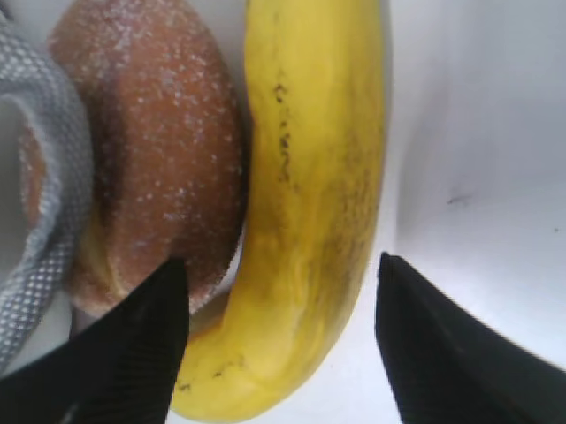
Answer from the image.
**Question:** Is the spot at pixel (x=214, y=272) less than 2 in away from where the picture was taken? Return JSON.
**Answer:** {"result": false}

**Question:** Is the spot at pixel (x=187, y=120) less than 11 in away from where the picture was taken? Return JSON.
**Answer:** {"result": true}

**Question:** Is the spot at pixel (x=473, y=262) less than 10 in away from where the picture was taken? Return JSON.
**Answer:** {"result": true}

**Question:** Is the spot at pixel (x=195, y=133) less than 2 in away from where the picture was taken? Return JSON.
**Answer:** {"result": false}

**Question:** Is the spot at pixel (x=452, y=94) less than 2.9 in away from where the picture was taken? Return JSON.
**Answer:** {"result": false}

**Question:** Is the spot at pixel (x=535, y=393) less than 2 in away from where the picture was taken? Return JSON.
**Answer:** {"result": false}

